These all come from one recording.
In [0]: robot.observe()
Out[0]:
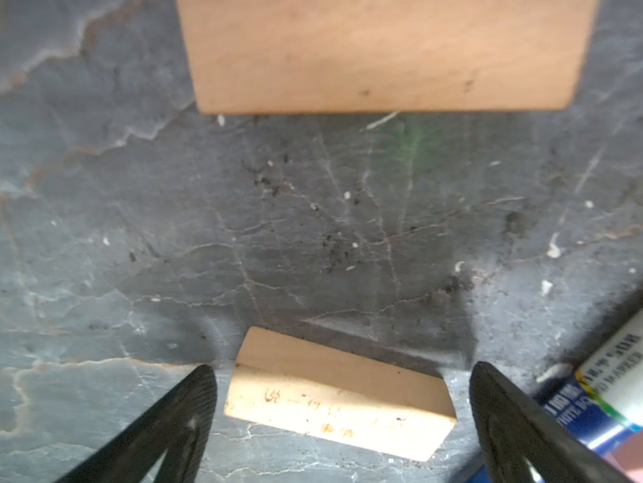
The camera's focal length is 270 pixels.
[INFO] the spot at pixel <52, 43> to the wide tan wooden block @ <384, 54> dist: 3.1 inches
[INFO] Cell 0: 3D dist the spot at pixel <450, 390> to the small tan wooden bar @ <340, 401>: 1.8 inches
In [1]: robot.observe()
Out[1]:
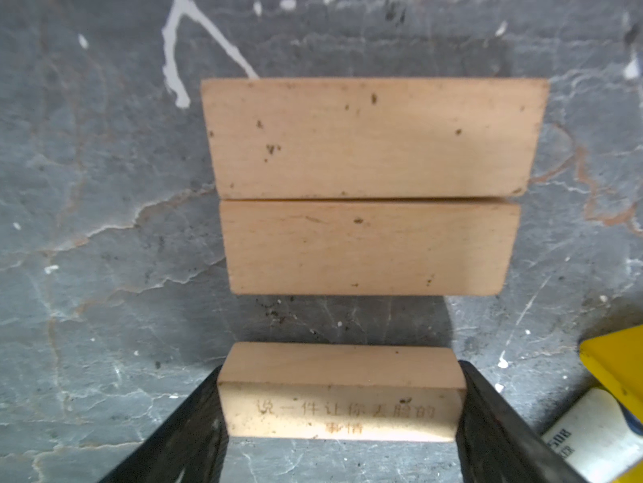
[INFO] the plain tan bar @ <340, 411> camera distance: 3.4 inches
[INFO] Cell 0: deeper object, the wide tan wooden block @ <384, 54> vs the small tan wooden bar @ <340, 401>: the small tan wooden bar
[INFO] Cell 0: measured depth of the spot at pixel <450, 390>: 4.1 inches
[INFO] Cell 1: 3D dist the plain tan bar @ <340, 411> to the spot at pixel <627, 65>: 4.7 inches
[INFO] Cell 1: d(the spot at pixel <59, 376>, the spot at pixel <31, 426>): 1.2 inches
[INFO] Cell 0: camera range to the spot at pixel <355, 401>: 3.6 inches
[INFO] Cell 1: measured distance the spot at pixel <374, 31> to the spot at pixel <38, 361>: 6.0 inches
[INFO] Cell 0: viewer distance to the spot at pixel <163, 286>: 3.7 inches
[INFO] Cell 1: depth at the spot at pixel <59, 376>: 4.4 inches
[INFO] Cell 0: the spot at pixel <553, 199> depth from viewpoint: 2.8 inches
